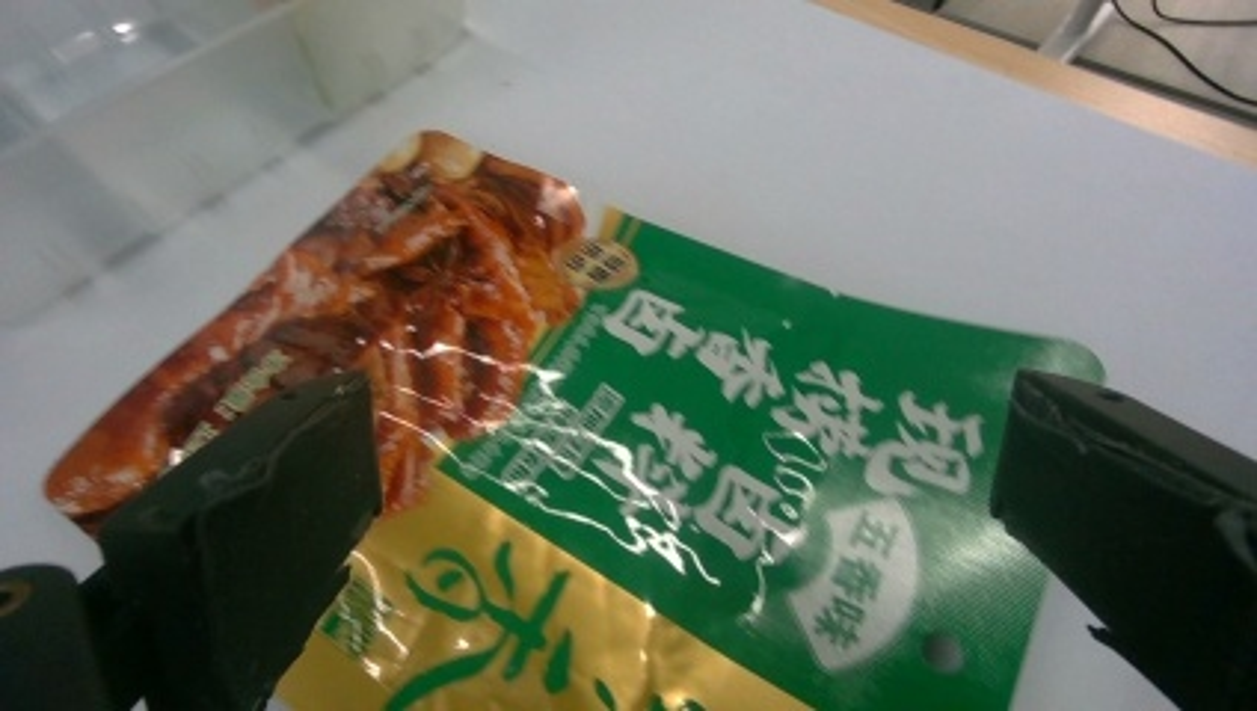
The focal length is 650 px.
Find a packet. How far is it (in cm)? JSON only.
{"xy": [686, 531], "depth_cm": 15.2}
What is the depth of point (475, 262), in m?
0.197
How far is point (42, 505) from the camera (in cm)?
17.0
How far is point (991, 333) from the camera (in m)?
0.169
